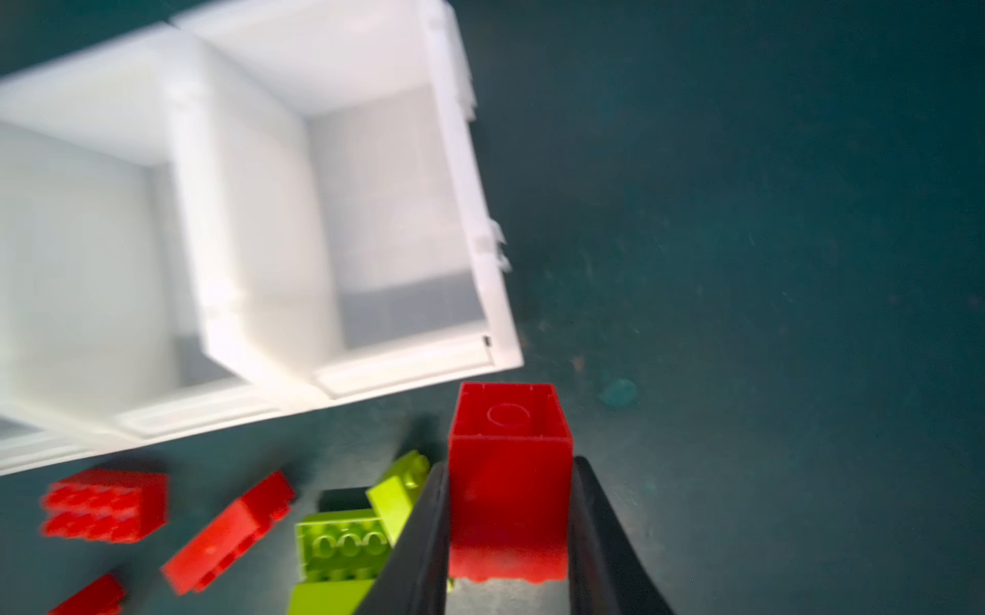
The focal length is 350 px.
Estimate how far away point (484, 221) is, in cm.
13.9
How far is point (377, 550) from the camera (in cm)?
20.6
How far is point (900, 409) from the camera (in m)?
0.191
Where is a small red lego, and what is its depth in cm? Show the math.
Position in the image: (251, 515)
Endpoints: (215, 518), (245, 551)
Size in the image = √((245 − 215)² + (551 − 518)²) = 45 px
Actual size ≈ 2.6 cm
Distance from the camera = focal length × actual size ÷ size in the image = 350 × 2.6 ÷ 45 = 20.2 cm
